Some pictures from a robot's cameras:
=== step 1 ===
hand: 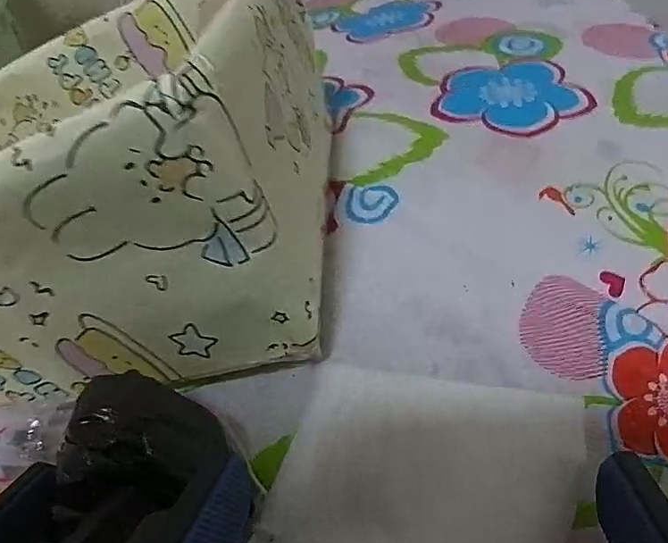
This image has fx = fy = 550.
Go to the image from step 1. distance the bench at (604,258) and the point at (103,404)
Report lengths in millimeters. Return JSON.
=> {"estimate_mm": 157}
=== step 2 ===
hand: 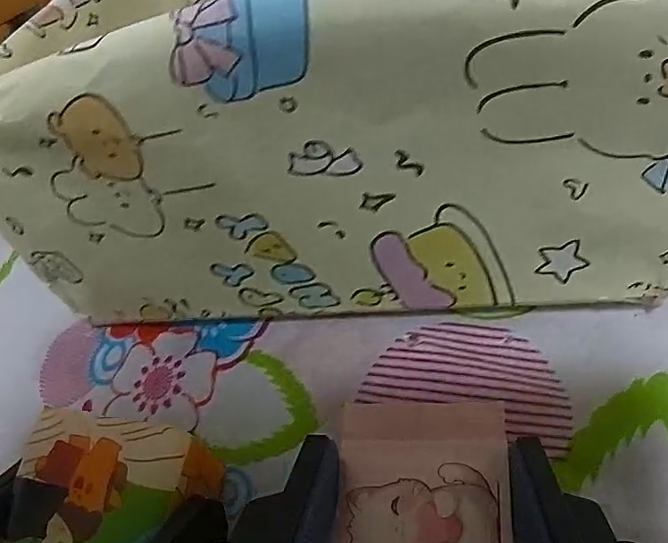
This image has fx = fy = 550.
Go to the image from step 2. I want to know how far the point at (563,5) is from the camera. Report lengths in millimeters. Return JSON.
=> {"estimate_mm": 79}
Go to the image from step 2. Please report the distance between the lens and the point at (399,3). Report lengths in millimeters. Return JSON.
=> {"estimate_mm": 85}
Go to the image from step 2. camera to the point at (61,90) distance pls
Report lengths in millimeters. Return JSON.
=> {"estimate_mm": 102}
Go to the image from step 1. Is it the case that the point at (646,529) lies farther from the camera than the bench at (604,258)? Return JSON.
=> {"estimate": false}
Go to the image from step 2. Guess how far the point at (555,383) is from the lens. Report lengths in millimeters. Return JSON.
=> {"estimate_mm": 132}
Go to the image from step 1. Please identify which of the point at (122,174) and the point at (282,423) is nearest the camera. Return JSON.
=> {"estimate": "point at (122,174)"}
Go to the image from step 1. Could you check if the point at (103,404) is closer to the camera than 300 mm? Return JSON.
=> {"estimate": true}
